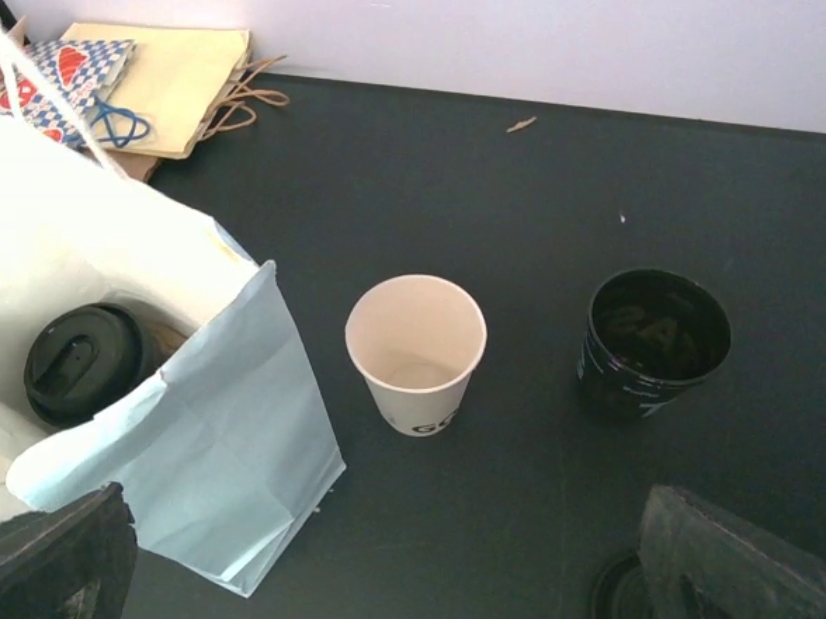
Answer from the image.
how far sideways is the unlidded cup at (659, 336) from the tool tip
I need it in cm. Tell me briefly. For the unlidded cup at (659, 336): 20.1 cm right.
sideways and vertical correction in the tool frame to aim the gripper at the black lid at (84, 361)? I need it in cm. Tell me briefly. Move the gripper 19.0 cm left and 10.1 cm down.
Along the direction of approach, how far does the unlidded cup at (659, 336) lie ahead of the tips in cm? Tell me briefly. Around 28.6 cm forward.
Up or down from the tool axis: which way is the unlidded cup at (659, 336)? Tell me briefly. You'd move down.
